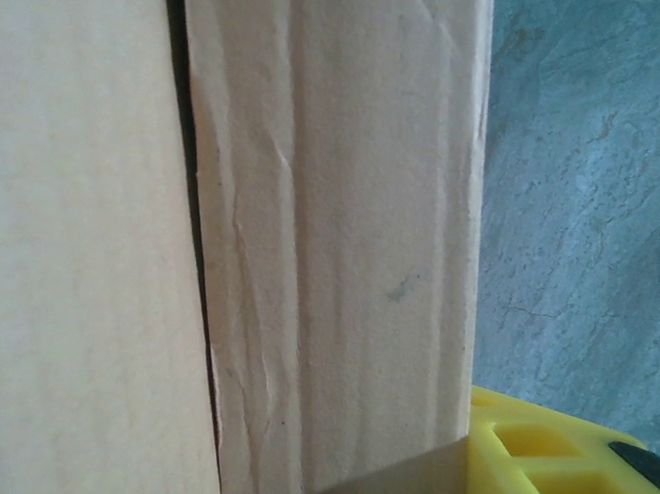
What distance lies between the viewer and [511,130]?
16.2 cm

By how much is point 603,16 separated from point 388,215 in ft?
0.536

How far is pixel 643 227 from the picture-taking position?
16.0cm

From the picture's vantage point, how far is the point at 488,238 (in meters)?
0.166

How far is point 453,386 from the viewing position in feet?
0.200

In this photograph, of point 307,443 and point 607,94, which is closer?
point 307,443

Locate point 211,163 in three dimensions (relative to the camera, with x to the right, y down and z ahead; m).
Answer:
(-0.015, -0.011, 0.053)

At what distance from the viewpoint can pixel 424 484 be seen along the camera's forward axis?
0.063 m

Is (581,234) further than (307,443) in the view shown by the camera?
Yes

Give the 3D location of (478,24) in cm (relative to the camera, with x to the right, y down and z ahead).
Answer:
(1.9, -2.9, 5.3)

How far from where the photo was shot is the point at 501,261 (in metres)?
0.166

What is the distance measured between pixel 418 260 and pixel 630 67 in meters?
0.160

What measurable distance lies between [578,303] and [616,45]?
10.2 cm

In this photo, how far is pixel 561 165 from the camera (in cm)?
16.1

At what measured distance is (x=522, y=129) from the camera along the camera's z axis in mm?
162

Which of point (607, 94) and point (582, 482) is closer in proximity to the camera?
point (582, 482)

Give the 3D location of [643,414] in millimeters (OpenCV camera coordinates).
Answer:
(129, 69, 165)

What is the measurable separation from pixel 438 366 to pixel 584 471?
0.079ft

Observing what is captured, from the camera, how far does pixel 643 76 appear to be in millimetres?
156

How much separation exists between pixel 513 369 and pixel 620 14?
145mm
